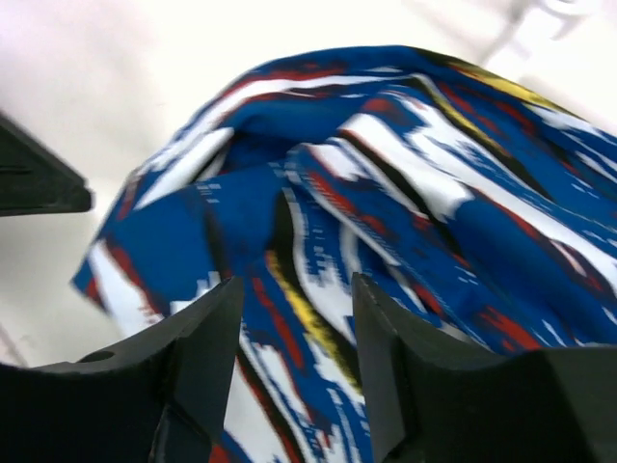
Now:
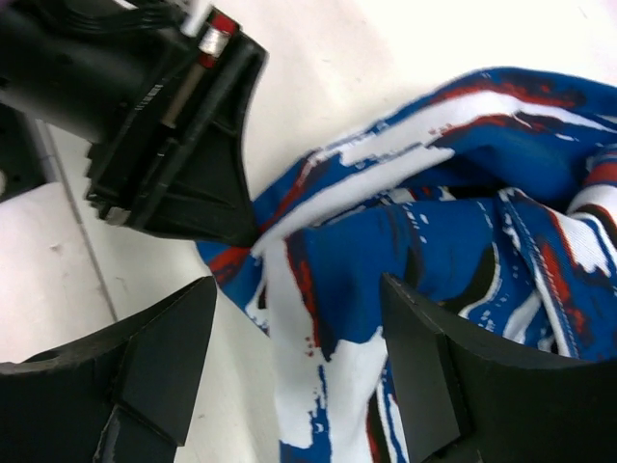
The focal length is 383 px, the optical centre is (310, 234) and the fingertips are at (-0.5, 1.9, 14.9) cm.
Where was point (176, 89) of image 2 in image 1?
out of view
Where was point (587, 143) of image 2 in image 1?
[371, 94]
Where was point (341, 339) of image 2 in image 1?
[172, 301]
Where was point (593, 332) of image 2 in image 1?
[394, 229]
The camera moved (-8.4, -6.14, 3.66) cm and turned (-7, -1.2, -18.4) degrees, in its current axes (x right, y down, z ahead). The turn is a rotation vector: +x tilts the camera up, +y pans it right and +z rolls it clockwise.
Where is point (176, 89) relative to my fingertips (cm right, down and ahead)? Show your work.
Same point in image 1: out of view, so can't triangulate
Estimated depth: about 14.8 cm
Right of the camera = (x - centre x) * depth / focal length = (176 - 310) * 14.8 / 383 = -5.2 cm
Down from the camera = (y - centre y) * depth / focal length = (89 - 234) * 14.8 / 383 = -5.6 cm
From the fingertips = (right, down, depth) - fingertips = (-5.2, -5.6, 14.8) - (-0.5, 1.9, 14.9) = (-4.7, -7.5, -0.1) cm
If I closed now, would that point be between the fingertips? no
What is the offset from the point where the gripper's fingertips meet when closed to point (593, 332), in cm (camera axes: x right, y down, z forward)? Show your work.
Same point in image 1: (394, 229)
Lens distortion: small
Corrected for the turn = (394, 229) rotated by (7, 1.2, 18.4) degrees = (407, 211)
Parallax in x = 407 - 593 = -186 px
Pixels from centre = 407 - 310 = 97 px
Depth = (focal length * move right - pixels from centre * move ahead) / parallax = (383 * (-8.4) - 97 * 3.66) / (-186) = (-3217.2 - 355.02) / (-186) = -3572.22 / (-186) = 19.2 cm
Right of the camera: about 14.4 cm
Down from the camera: about 5.0 cm
From the fingertips = (right, down, depth) - fingertips = (14.4, 5.0, 19.2) - (-0.5, 1.9, 14.9) = (14.9, 3.1, 4.3) cm
If I closed now, would that point be between the fingertips? no
